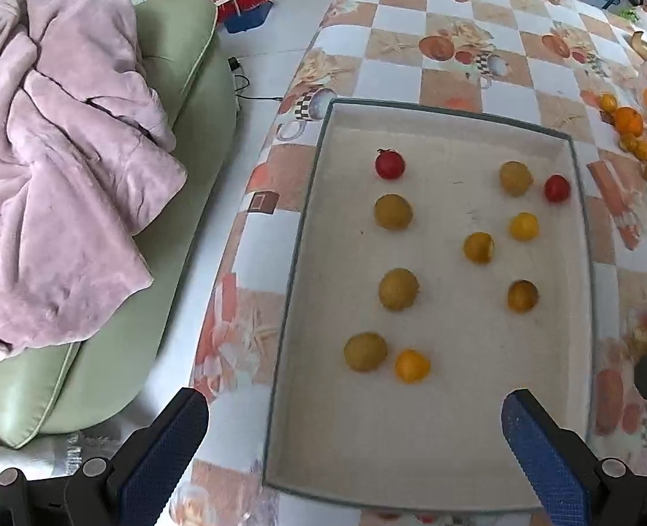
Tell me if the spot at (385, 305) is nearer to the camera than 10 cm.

No

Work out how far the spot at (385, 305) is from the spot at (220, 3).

Approximately 150.0 cm

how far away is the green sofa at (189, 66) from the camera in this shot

Approximately 61.0 cm

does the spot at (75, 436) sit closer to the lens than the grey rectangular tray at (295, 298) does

No

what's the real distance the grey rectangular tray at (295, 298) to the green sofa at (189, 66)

Approximately 62.0 cm

